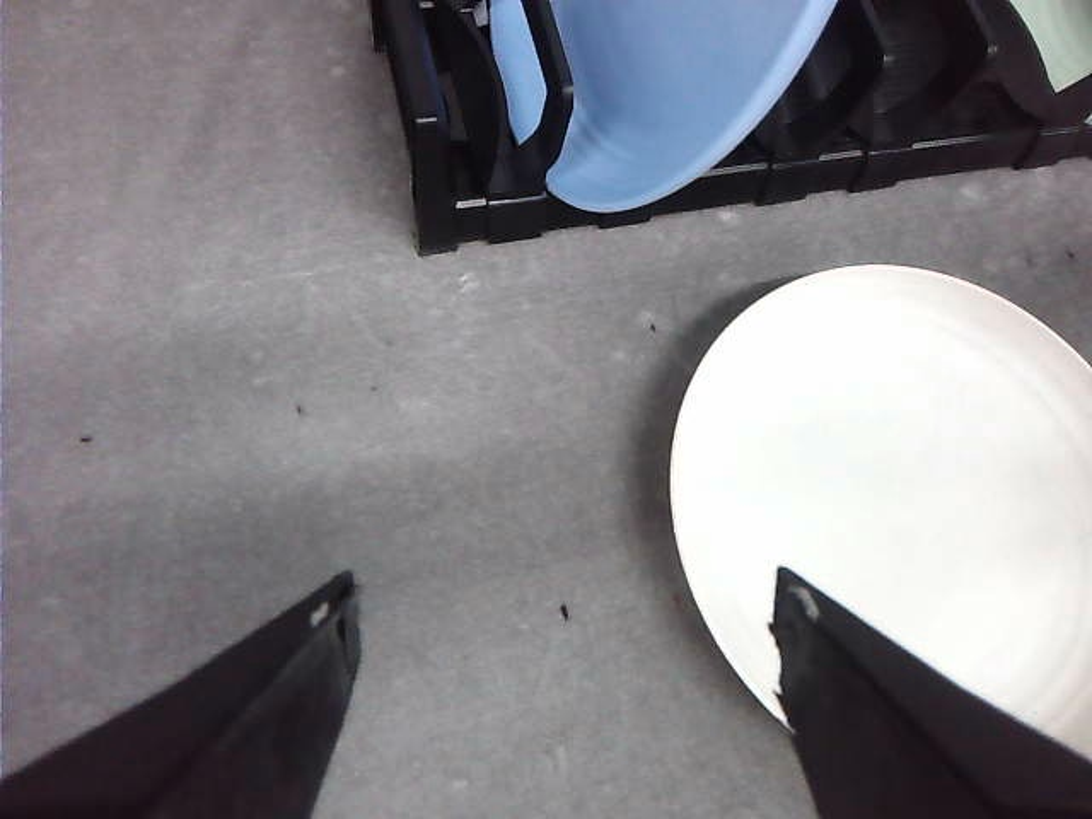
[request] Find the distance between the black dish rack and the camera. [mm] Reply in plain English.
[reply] From the viewpoint of this photo, the black dish rack is 368 millimetres away.
